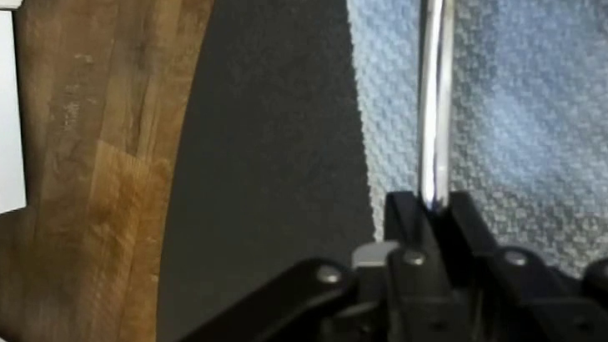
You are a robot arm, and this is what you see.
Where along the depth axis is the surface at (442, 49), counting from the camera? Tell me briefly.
Relative to the camera, the surface at (442, 49) sits at a depth of 17.3 centimetres.

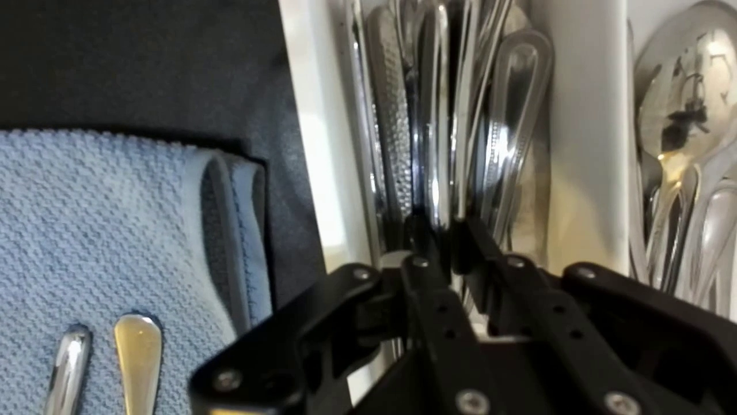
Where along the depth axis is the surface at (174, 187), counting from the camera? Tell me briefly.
Relative to the camera, the surface at (174, 187) sits at a depth of 15.2 centimetres.

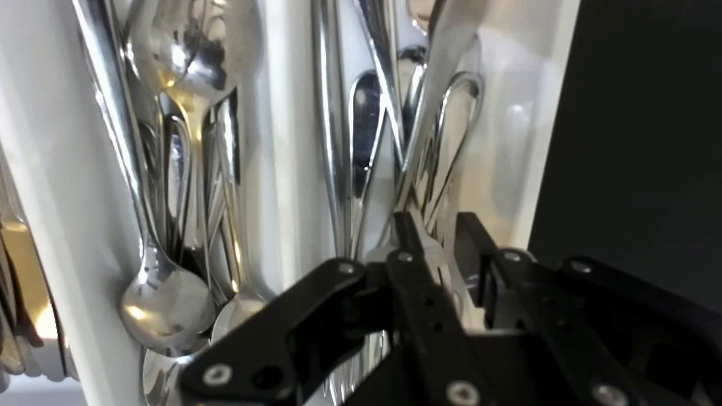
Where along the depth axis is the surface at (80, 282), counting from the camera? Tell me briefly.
Relative to the camera, the surface at (80, 282) sits at a depth of 17.4 centimetres.

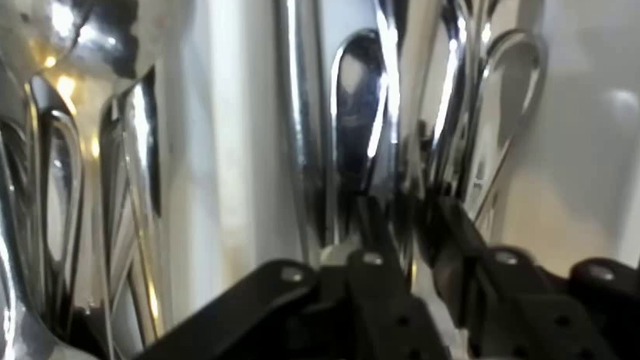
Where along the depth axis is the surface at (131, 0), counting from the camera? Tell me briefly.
Relative to the camera, the surface at (131, 0) sits at a depth of 14.4 centimetres.

